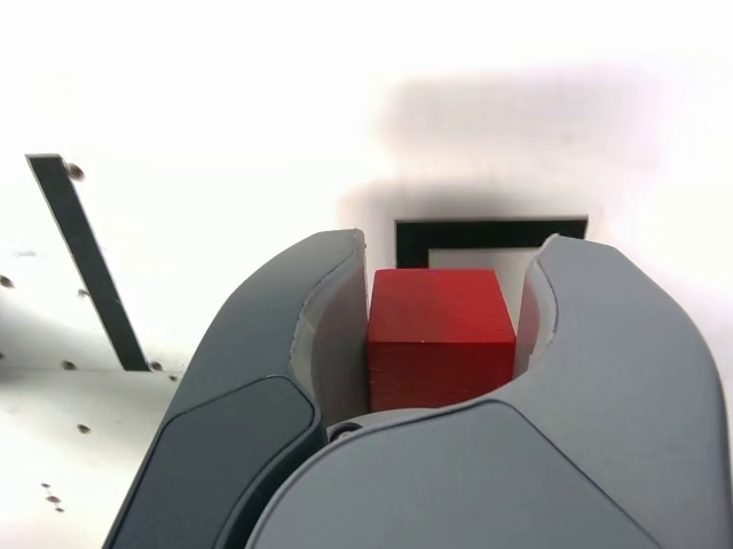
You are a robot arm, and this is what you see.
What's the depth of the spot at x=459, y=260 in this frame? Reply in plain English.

The image puts the spot at x=459, y=260 at a depth of 24.2 cm.

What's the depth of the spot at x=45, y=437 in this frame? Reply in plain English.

The image puts the spot at x=45, y=437 at a depth of 35.3 cm.

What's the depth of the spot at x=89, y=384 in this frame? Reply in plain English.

The image puts the spot at x=89, y=384 at a depth of 31.7 cm.

